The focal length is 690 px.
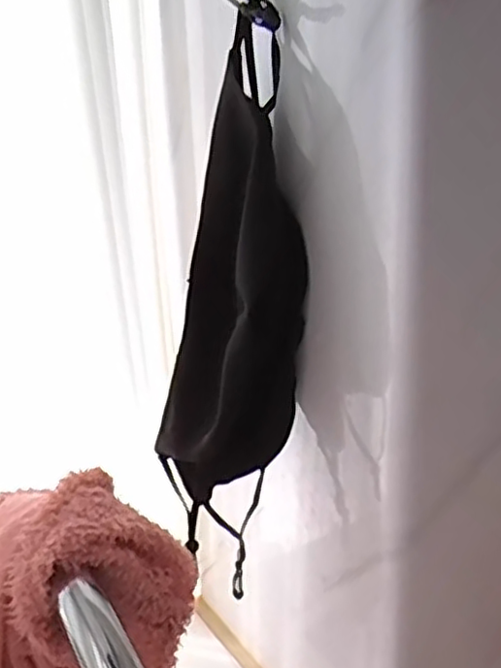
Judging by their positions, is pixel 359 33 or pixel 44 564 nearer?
pixel 44 564

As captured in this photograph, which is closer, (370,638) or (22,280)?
(370,638)

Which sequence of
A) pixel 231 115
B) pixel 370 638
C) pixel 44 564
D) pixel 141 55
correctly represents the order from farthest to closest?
pixel 141 55 → pixel 370 638 → pixel 231 115 → pixel 44 564

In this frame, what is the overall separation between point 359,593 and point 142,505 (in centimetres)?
20.7

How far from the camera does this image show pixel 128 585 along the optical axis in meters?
0.301

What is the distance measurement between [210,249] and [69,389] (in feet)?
0.650

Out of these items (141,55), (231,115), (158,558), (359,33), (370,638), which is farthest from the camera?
(359,33)

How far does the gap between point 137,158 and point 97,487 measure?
0.260m

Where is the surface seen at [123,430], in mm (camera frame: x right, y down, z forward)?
(-102, 78, 546)

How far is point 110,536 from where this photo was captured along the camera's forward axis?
0.293 m

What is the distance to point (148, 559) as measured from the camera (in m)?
0.320

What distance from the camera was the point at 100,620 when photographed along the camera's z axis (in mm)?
278

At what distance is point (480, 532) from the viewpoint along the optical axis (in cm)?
57.0

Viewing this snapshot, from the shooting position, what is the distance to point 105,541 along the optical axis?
0.293 meters

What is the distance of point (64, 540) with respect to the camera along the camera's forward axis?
0.916 feet

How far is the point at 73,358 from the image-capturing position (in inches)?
20.50

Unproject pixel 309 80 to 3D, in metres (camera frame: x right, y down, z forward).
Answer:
(0.029, -0.130, 0.357)

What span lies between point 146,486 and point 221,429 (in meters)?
0.189

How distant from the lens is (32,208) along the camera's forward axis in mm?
474

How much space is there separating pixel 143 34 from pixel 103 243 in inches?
5.79

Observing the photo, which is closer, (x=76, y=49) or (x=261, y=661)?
(x=76, y=49)

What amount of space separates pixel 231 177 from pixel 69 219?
0.151 m

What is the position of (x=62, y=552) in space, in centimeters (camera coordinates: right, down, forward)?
(-7.8, 9.0, 27.8)
